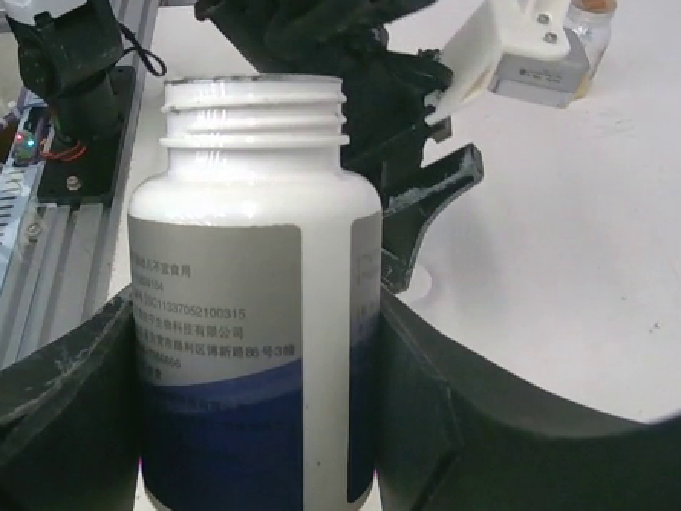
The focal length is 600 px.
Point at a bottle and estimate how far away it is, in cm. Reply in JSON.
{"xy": [257, 236], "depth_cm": 9.7}
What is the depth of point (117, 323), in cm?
11.4
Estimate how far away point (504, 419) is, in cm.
6.6
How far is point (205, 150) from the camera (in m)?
0.103
